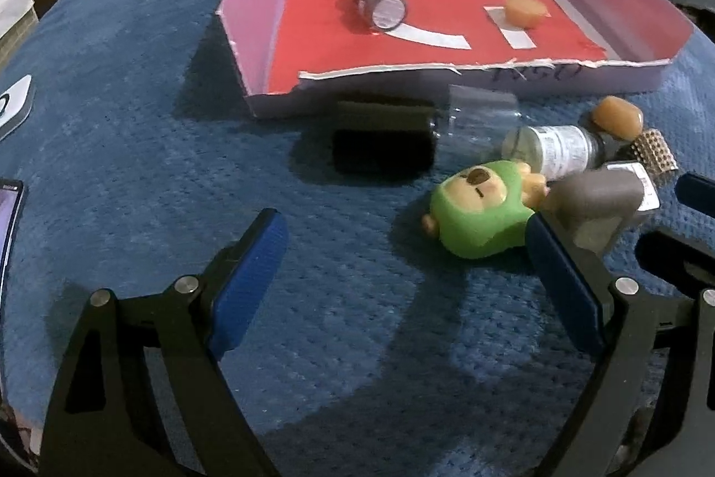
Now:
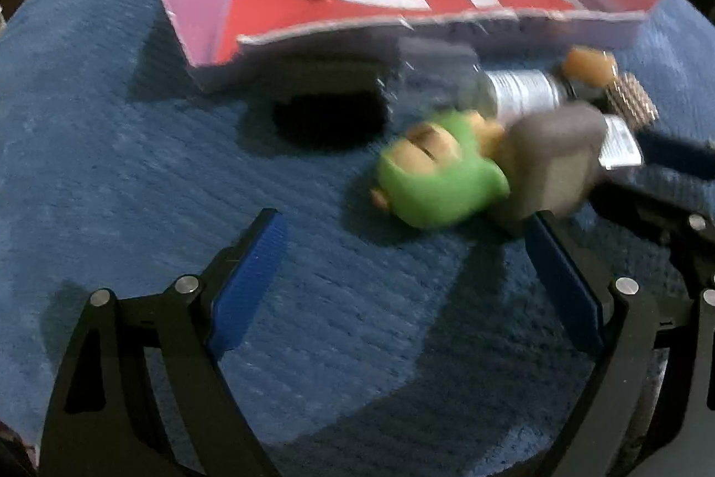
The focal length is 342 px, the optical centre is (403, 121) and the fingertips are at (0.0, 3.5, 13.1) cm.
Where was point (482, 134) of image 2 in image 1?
[527, 181]
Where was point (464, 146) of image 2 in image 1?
[510, 188]
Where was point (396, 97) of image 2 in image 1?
[444, 137]
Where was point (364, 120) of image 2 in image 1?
[415, 158]
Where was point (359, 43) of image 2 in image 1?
[410, 83]
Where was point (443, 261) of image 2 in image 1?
[478, 288]
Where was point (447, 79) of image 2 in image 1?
[491, 125]
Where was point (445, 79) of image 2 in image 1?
[490, 125]
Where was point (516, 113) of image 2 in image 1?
[559, 169]
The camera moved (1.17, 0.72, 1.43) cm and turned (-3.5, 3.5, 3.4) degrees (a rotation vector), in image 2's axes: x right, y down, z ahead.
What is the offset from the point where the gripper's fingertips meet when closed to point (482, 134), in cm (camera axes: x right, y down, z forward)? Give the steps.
Match in image 1: (527, 181)
Lens distortion: too large to triangulate
Estimated depth ≈ 12.0 cm
Right of the camera = (x - centre x) · depth / focal length = (482 - 403) · 12.0 / 342 = 2.8 cm
Down from the camera = (y - centre y) · depth / focal length = (134 - 121) · 12.0 / 342 = 0.5 cm
From the fingertips = (right, down, depth) - fingertips = (2.8, 0.5, 12.0) - (0.0, 3.5, 13.1) = (2.8, -3.0, -1.1) cm
Between the fingers? no
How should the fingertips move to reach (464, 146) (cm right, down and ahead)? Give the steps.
Match in image 1: (510, 188)
Lens distortion: too large to triangulate
Estimated depth ≈ 11.3 cm
Right of the camera = (x - centre x) · depth / focal length = (464 - 403) · 11.3 / 342 = 2.0 cm
Down from the camera = (y - centre y) · depth / focal length = (146 - 121) · 11.3 / 342 = 0.8 cm
From the fingertips = (right, down, depth) - fingertips = (2.0, 0.8, 11.3) - (0.0, 3.5, 13.1) = (2.0, -2.7, -1.8) cm
Between the fingers? no
